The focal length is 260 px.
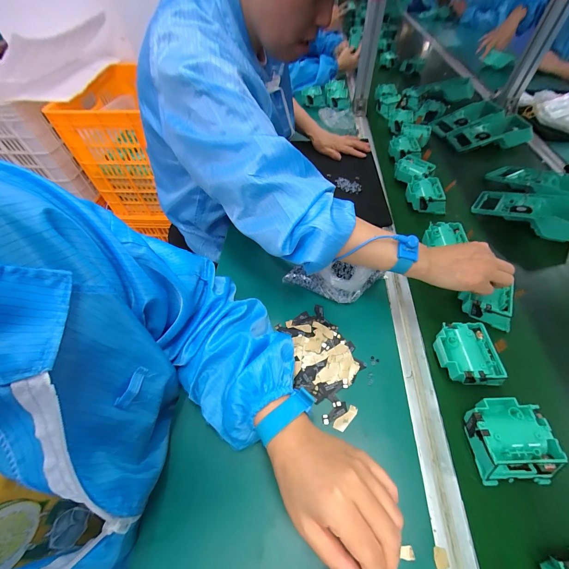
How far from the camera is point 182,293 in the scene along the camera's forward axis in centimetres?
28.4

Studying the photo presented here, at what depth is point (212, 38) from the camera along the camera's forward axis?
340 millimetres

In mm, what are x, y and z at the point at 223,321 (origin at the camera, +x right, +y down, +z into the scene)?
(-75, 45, 327)

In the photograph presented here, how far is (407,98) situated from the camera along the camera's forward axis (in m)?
0.912

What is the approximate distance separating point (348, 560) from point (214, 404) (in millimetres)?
182

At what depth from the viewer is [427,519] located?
275 mm

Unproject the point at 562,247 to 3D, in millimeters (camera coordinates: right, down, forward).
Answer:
(530, -70, 505)

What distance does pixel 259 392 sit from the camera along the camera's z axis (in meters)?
0.284

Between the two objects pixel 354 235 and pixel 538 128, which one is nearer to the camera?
pixel 354 235

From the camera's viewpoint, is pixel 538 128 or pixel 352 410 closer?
pixel 352 410

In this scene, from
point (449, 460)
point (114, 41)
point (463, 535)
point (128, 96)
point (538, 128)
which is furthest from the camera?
point (128, 96)

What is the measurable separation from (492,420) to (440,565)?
152mm

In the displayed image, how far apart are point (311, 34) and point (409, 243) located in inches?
13.11

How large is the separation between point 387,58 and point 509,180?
3.621 ft

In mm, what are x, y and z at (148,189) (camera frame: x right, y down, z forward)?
(-517, -360, 1001)

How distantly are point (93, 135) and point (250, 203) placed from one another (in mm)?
822

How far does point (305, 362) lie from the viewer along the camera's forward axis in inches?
14.43

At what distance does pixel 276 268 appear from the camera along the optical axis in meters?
0.491

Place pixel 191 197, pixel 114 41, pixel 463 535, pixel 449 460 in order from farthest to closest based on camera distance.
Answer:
pixel 114 41 > pixel 191 197 > pixel 449 460 > pixel 463 535

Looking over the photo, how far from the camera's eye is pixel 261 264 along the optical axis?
20.87 inches

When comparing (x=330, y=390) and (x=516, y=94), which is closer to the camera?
(x=330, y=390)

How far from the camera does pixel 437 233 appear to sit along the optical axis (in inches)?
19.15

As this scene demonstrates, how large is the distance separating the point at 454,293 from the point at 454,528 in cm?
30.7
